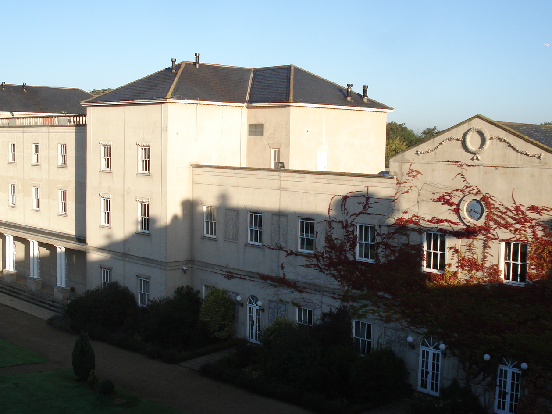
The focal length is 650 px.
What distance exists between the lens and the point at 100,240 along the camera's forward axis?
33167 mm

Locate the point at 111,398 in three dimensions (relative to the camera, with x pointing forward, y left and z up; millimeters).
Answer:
(22129, 5641, -6582)

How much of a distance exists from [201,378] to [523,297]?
1197 cm

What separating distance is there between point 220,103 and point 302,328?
451 inches

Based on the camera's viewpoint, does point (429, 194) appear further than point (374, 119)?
No

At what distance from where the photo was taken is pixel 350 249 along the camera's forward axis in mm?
24117

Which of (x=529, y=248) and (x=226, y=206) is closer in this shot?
(x=529, y=248)

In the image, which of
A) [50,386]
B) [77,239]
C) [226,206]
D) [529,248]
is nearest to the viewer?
[529,248]

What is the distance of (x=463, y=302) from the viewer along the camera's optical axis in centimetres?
2068

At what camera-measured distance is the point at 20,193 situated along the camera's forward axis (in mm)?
40936

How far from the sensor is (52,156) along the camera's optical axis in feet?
124

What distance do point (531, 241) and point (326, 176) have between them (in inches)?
318

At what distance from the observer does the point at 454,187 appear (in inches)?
834

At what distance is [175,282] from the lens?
97.9 feet

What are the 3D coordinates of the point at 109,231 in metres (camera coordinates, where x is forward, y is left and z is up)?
(32.60, 8.38, -1.22)

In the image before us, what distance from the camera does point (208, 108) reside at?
29949 millimetres

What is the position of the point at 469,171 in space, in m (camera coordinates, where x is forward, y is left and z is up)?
(20.82, -6.10, 1.12)

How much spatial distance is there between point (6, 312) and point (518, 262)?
2710 cm

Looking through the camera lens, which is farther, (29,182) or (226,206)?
(29,182)

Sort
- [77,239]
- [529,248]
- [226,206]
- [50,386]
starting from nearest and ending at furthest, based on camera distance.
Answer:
[529,248] → [50,386] → [226,206] → [77,239]

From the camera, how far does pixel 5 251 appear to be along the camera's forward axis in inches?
1648

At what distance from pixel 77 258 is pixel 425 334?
2257 centimetres

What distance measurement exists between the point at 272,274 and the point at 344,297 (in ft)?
12.4
